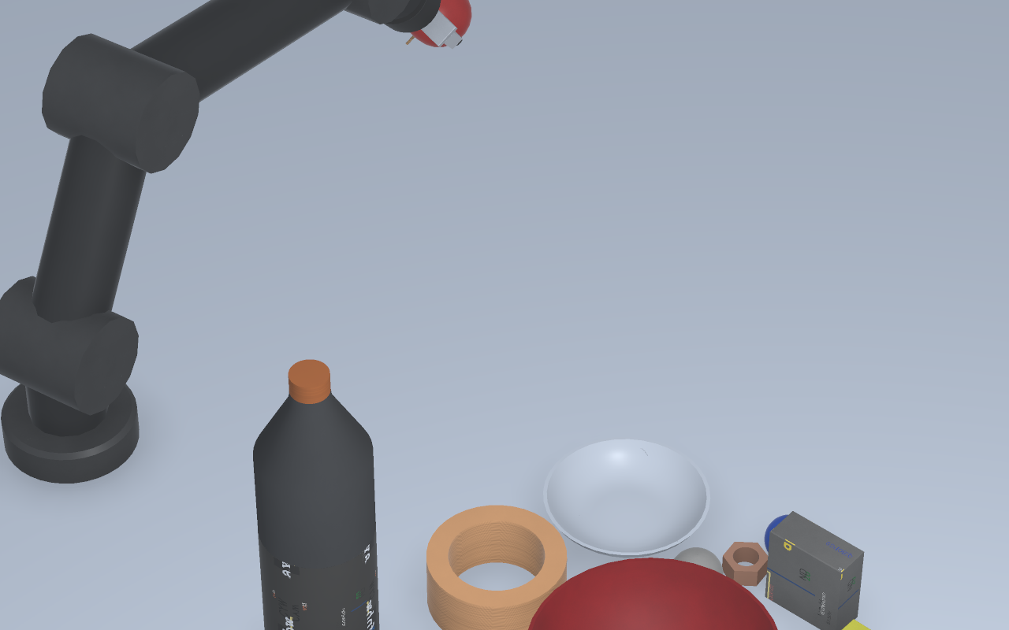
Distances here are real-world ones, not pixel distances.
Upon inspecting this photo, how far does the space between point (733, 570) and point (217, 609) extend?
16.11 inches

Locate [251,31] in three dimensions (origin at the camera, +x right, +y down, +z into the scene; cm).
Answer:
(-20.6, -23.1, 280.4)

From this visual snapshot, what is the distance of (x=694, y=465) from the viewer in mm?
2805

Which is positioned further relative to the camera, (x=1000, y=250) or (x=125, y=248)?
(x=1000, y=250)

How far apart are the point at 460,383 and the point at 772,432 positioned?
0.873 ft

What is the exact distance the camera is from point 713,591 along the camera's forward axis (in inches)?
105.23

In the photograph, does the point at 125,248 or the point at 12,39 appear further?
the point at 12,39

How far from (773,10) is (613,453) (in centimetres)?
64.4

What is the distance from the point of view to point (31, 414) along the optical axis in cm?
282.1

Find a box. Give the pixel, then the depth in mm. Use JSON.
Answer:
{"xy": [813, 573], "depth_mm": 2674}

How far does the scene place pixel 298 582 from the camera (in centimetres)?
255.6

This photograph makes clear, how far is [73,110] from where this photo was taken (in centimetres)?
270.8

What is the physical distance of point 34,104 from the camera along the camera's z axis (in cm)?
319.4

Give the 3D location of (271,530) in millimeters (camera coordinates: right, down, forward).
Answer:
(-171, 158, 2534)

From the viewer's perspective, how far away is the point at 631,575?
2.681 meters

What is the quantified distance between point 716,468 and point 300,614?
16.92 inches

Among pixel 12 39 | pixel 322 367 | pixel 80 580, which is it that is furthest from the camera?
pixel 12 39

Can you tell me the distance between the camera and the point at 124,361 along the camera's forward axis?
2.797m

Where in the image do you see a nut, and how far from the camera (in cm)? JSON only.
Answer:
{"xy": [745, 555], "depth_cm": 275.8}
